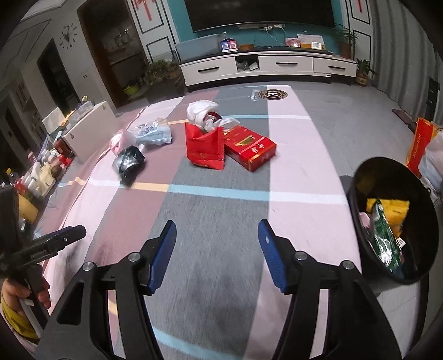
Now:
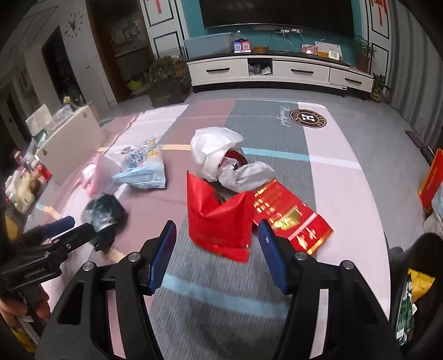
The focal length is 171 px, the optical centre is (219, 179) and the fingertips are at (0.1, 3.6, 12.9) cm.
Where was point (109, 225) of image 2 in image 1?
[134, 164]
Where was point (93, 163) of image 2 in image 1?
[119, 133]
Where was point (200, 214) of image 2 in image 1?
[193, 139]
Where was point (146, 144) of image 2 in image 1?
[156, 121]
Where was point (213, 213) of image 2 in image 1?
[200, 137]
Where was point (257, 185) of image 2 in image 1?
[227, 129]
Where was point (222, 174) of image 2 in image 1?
[206, 124]
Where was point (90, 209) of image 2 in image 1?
[121, 155]
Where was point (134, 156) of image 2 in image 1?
[148, 129]
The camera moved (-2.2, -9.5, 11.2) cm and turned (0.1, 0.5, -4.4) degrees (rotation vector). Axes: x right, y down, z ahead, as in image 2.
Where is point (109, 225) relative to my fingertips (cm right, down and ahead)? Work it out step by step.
Match in image 1: (134, 164)
Lens distortion: too large to triangulate
Depth by eye ≈ 17.1 cm
Right of the camera ≈ -13.4 cm
Down from the camera ≈ 5.6 cm
From the fingertips = (right, down, depth) - fingertips = (-13.4, 5.6, 17.1) - (0.1, 3.6, 12.9) = (-13.5, 2.0, 4.2) cm
Would the fingertips close on that exact spot? no
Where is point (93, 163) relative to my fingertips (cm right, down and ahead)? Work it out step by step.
Match in image 1: (119, 133)
Lens distortion: too large to triangulate
Depth by eye ≈ 21.2 cm
Right of the camera ≈ -19.7 cm
Down from the camera ≈ -2.5 cm
From the fingertips = (right, down, depth) - fingertips = (-19.7, -2.5, 21.2) - (0.1, 3.6, 12.9) = (-19.8, -6.1, 8.3) cm
Would the fingertips close on that exact spot? no
